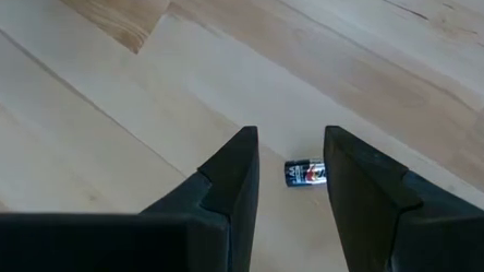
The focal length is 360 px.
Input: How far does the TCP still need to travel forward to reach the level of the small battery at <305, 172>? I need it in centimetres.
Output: The forward distance from the fingertips along the gripper's pointing direction to the small battery at <305, 172> is 6.7 cm.
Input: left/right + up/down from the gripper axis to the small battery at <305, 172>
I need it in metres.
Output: The alignment correction needed for the small battery at <305, 172> in the gripper's frame is 0.017 m right and 0.056 m down.
